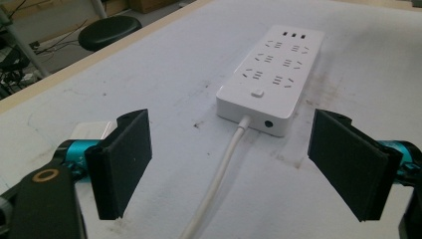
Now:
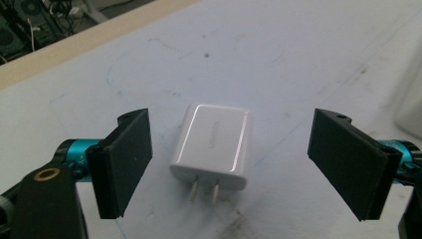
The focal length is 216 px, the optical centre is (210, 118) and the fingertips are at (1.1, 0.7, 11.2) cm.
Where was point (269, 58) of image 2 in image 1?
[147, 89]
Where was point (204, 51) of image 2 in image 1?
[103, 92]
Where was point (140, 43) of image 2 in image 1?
[57, 94]
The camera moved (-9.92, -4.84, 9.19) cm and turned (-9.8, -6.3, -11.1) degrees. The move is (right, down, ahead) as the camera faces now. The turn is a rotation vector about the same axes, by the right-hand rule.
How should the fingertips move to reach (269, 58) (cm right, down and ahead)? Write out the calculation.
Same point in image 1: (147, 89)
Lens distortion: small
Without the rotation = (147, 89) rotated by (9.8, 6.3, 11.1) degrees = (180, 42)
Parallax in x = 180 − 269 = -89 px
Pixels from centre = 180 − 210 = -30 px
Depth = (focal length × move right − pixels from centre × move ahead) / parallax = (216 × (-9.92) − (-30) × 9.19) / (-89) = (-2142.72 − (-275.7)) / (-89) = -1867.02 / (-89) = 21.0 cm
Right of the camera = (x − centre x) × depth / focal length = (269 − 210) × 21.0 / 216 = 5.7 cm
Down from the camera = (y − centre y) × depth / focal length = (58 − 118) × 21.0 / 216 = -5.8 cm
From the fingertips = (right, down, depth) − fingertips = (5.7, -5.8, 21.0) − (1.1, 0.7, 11.2) = (4.6, -6.5, 9.8) cm
If I closed now, would that point be between the fingertips? no
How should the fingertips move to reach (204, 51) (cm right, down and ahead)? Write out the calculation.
Same point in image 1: (103, 92)
Lens distortion: small
Without the rotation = (103, 92) rotated by (9.8, 6.3, 11.1) degrees = (138, 38)
Parallax in x = 138 − 204 = -66 px
Pixels from centre = 138 − 210 = -72 px
Depth = (focal length × move right − pixels from centre × move ahead) / parallax = (216 × (-9.92) − (-72) × 9.19) / (-66) = (-2142.72 − (-661.68)) / (-66) = -1481.04 / (-66) = 22.4 cm
Right of the camera = (x − centre x) × depth / focal length = (204 − 210) × 22.4 / 216 = -0.6 cm
Down from the camera = (y − centre y) × depth / focal length = (51 − 118) × 22.4 / 216 = -6.9 cm
From the fingertips = (right, down, depth) − fingertips = (-0.6, -6.9, 22.4) − (1.1, 0.7, 11.2) = (-1.7, -7.6, 11.2) cm
If I closed now, would that point be between the fingertips? no
